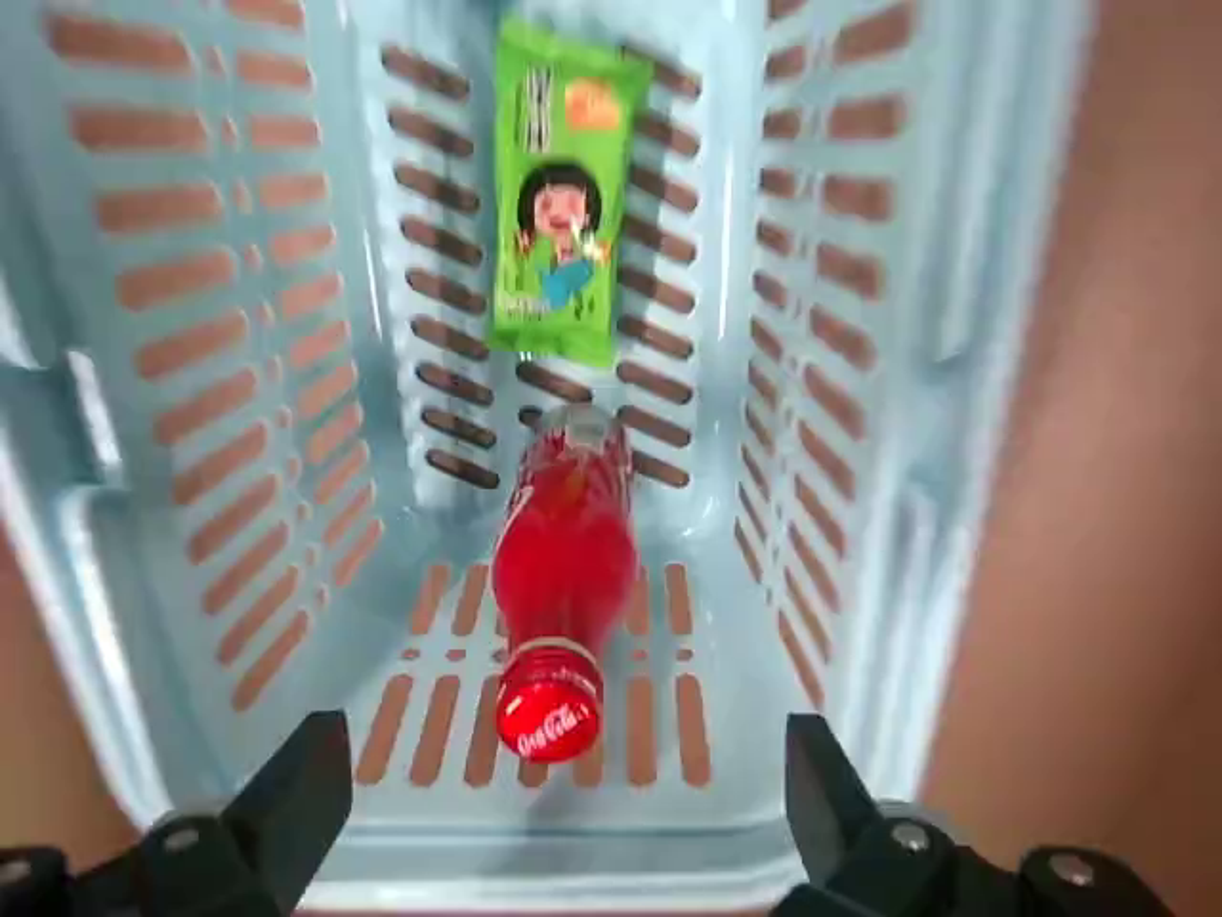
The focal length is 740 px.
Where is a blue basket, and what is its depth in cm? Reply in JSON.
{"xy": [174, 381], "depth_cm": 20.9}
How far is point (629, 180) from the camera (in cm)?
31.1
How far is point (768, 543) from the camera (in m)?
0.296
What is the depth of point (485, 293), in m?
0.331
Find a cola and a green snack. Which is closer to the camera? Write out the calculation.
Cola: pixel (558, 575), depth ≈ 23.3 cm
Green snack: pixel (558, 191), depth ≈ 28.3 cm
Depths: 23.3 < 28.3
Answer: cola
